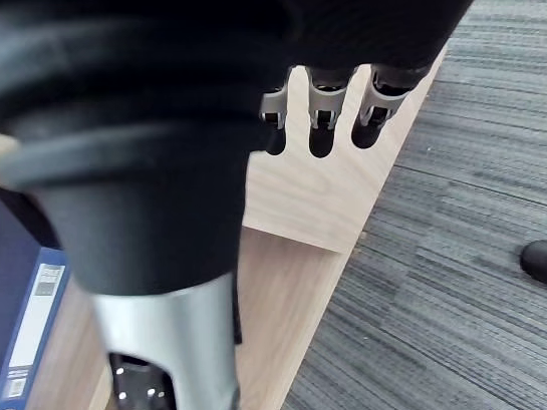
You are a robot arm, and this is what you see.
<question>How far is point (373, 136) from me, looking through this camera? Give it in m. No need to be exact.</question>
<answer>0.18 meters</answer>
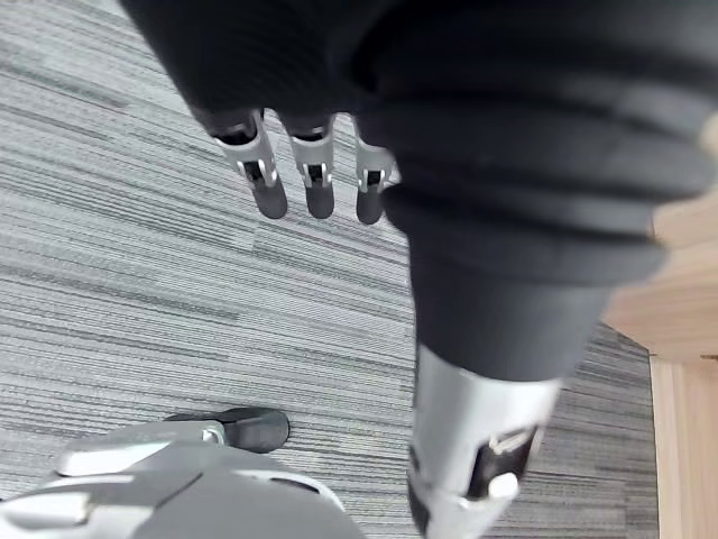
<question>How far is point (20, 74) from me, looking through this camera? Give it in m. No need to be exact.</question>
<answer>0.54 meters</answer>
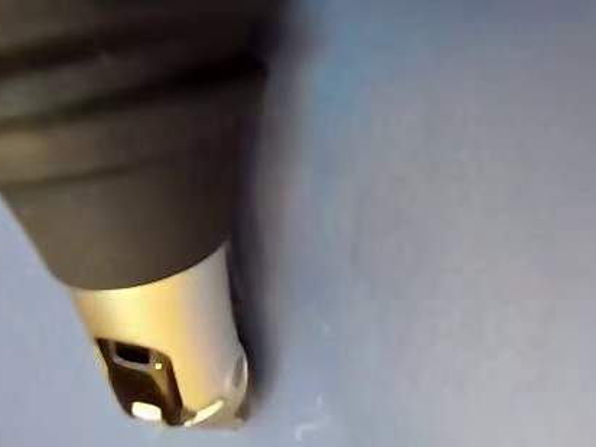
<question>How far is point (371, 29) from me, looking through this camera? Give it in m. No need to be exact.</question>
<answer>0.11 meters</answer>
